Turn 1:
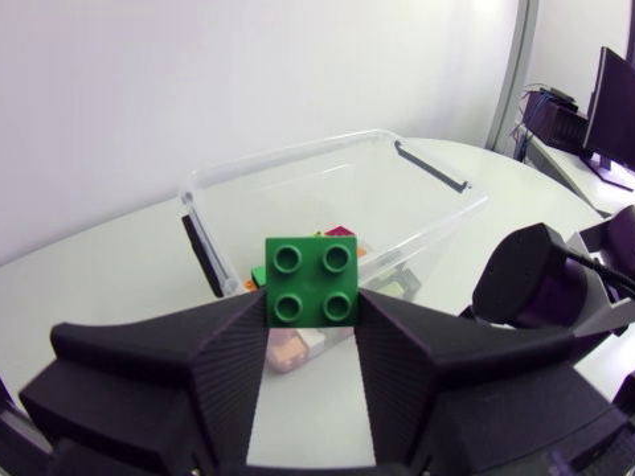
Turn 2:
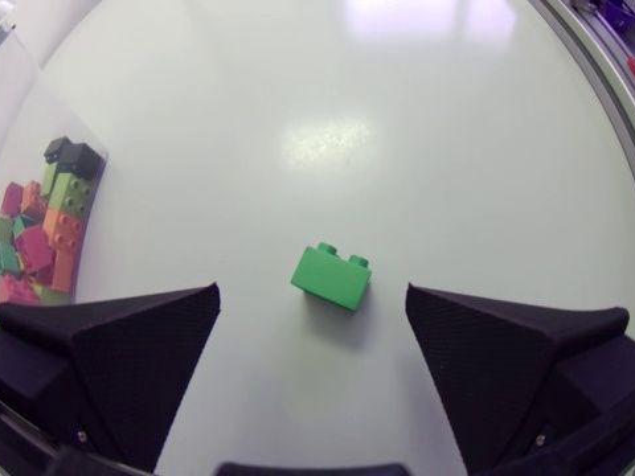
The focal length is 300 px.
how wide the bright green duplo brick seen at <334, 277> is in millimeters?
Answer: 20
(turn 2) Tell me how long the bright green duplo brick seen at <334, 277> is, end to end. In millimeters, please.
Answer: 32
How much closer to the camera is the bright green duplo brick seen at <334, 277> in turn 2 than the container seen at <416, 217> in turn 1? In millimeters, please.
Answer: 257
